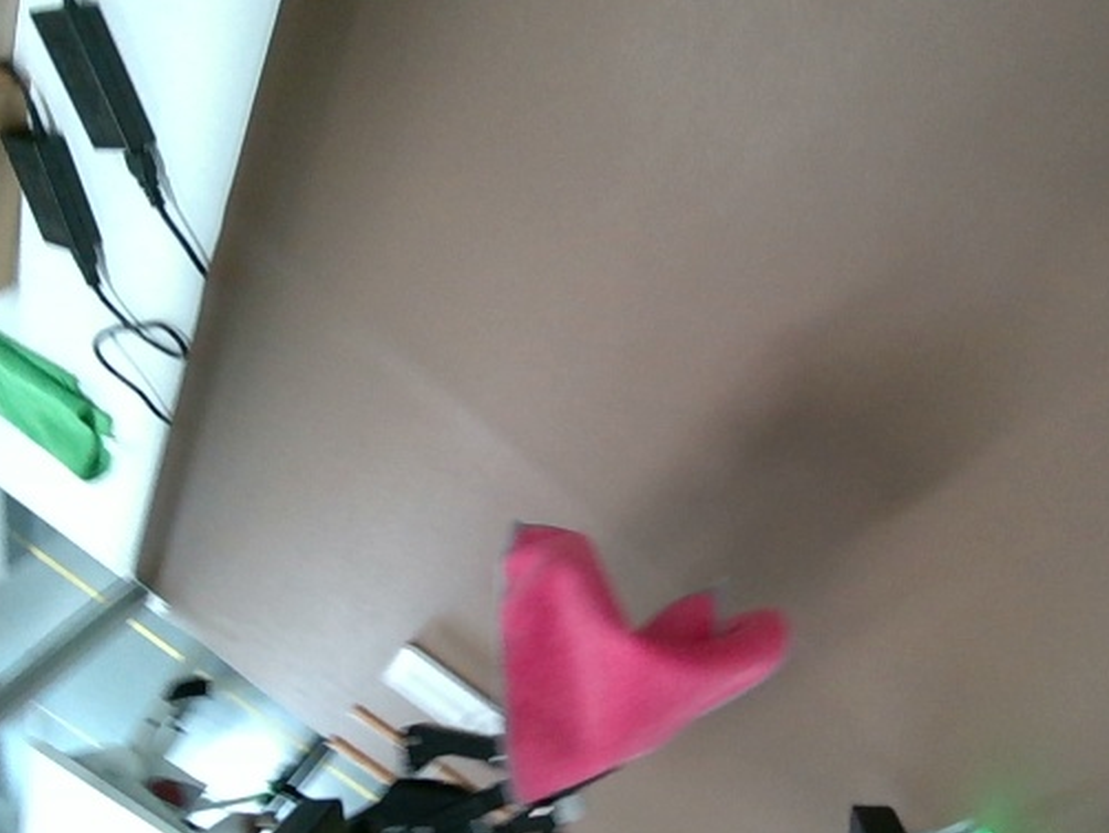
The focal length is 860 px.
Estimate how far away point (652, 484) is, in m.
0.758
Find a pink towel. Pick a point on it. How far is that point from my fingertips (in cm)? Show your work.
Where the fingertips would meet: pixel (605, 820), depth ≈ 16.4 cm
Pink towel: pixel (604, 692), depth ≈ 47.2 cm
Ahead = object depth - fingertip depth = 47.2 - 16.4 = 30.8 cm
Right of the fingertips ≈ -2.1 cm
Down from the fingertips ≈ 4.1 cm
Distance = √(ahead² + right² + down²) = √(30.8² + (-2.1)² + 4.1²) = 31.1 cm
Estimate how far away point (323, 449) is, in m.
0.908
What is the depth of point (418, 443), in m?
0.844
